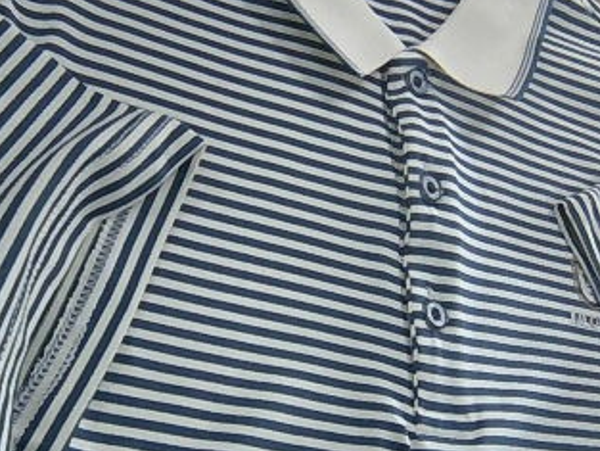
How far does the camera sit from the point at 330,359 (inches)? Looks like 13.9 in.
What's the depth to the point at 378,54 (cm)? Roughly 41.6 cm from the viewpoint.
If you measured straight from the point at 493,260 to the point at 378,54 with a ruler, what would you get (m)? Approximately 0.110 m.
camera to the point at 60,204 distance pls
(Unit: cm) The depth is 29.1 cm.
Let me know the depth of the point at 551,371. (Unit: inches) Depth: 16.9 in.
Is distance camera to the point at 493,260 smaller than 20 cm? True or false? False.
